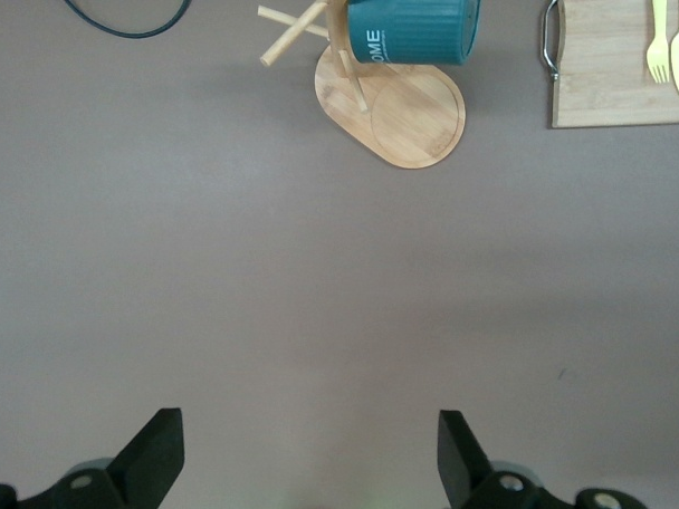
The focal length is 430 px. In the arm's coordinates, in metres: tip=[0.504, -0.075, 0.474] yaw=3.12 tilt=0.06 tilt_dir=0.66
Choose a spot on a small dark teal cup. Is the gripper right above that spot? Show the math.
Small dark teal cup: pixel (424, 32)
Spot straight below the gripper: (346, 273)
Gap right in the image ≈ 0.076 m
Gap up in the image ≈ 0.235 m
Image right, in the arm's axes = (cos(yaw), sin(yaw)) = (cos(3.12), sin(3.12)) = (-1.000, 0.022)
Image up, in the arm's axes = (-sin(yaw), cos(yaw)) = (-0.022, -1.000)
Move = gap right * image right + gap up * image up = 0.076 * (-1.000, 0.022) + 0.235 * (-0.022, -1.000) = (-0.081, -0.233) m
Target = tip + move = (0.504, -0.075) + (-0.081, -0.233) = (0.423, -0.308) m
Distance to move = sqrt((-0.081)^2 + (-0.233)^2) = 0.247 m
Lined up (within 0.02 m)? 0.247 >= 0.02, so no
